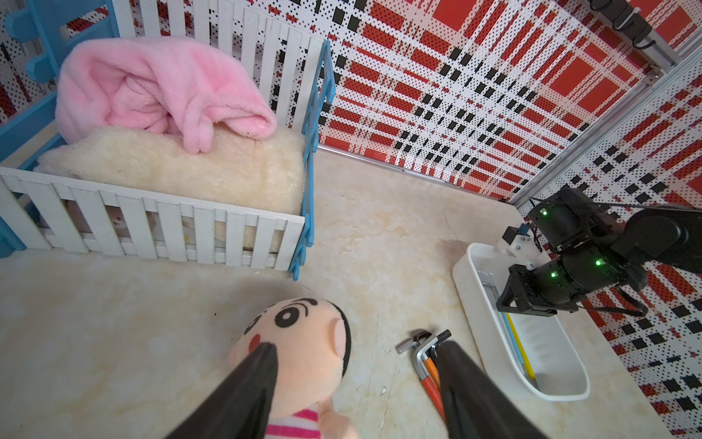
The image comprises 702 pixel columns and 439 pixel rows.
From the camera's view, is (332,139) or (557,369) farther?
(332,139)

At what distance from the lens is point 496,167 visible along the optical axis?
30.08 inches

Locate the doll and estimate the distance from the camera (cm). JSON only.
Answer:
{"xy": [300, 342], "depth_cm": 20.5}

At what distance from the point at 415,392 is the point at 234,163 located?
36.0cm

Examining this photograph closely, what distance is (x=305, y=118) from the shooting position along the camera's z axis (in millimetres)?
444

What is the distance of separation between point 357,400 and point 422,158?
590 mm

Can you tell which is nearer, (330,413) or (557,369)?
(330,413)

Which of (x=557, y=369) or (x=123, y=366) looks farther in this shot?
(x=557, y=369)

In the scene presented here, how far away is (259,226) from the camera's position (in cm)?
27.2

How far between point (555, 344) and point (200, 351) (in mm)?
554

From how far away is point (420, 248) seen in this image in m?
0.500

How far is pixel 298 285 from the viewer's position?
34.2cm

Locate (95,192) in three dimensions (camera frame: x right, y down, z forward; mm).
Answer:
(-227, -20, 215)

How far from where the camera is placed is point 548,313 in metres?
0.400

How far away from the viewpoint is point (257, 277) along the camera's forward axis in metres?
0.326

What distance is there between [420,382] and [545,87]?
0.681 metres

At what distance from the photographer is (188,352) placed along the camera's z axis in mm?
250

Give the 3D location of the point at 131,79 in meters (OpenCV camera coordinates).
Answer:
(-0.230, -0.132, 0.252)
